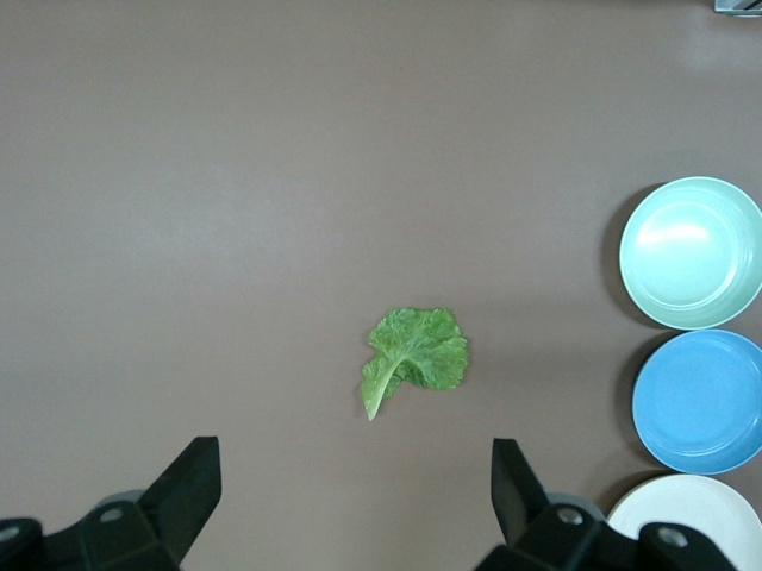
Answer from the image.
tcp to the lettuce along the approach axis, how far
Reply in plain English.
The forward offset of the lettuce from the gripper's fingertips along the gripper's axis is 17.1 inches.
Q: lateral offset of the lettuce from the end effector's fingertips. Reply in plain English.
The lateral offset of the lettuce from the gripper fingertips is 1.9 inches right.
